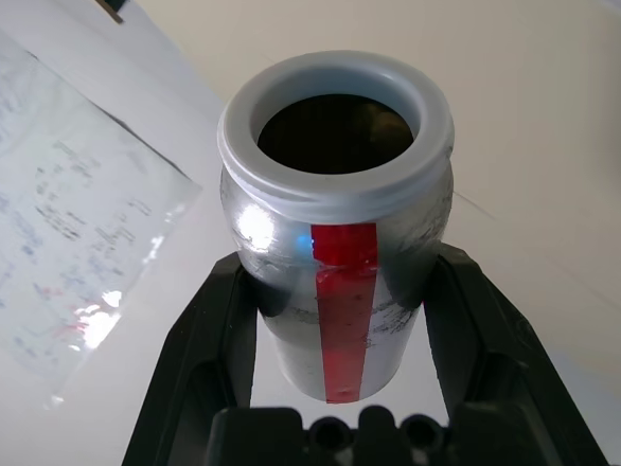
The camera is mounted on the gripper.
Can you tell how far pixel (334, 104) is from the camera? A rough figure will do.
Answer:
~10 centimetres
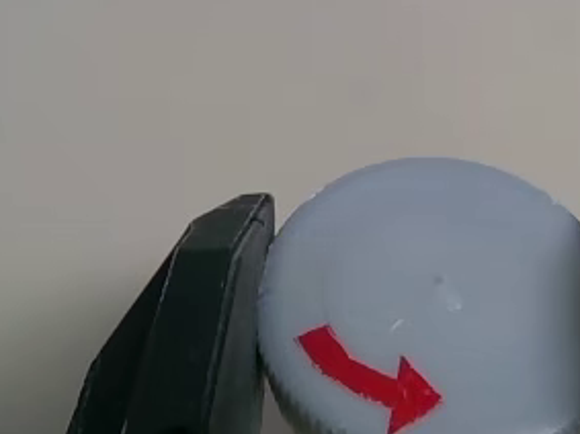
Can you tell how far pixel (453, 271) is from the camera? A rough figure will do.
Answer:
~11 centimetres
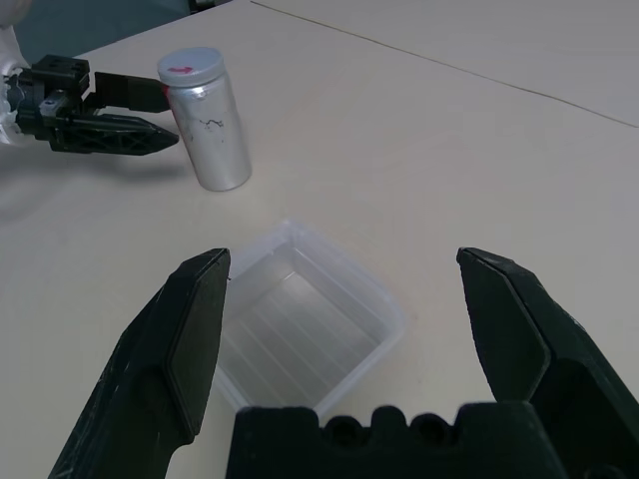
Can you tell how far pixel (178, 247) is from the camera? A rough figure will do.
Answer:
~32 centimetres
